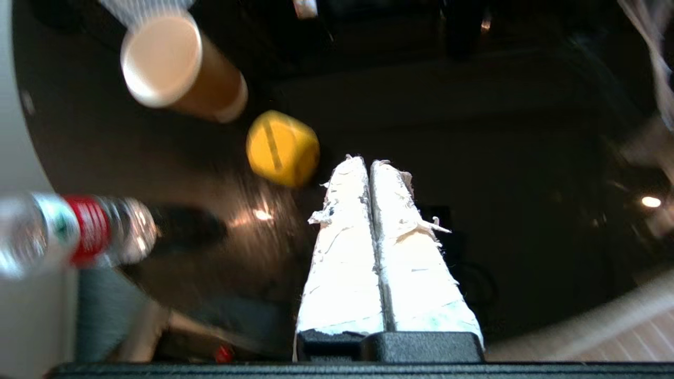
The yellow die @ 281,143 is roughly 70 millimetres across.
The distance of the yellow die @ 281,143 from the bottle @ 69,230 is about 200 millimetres.
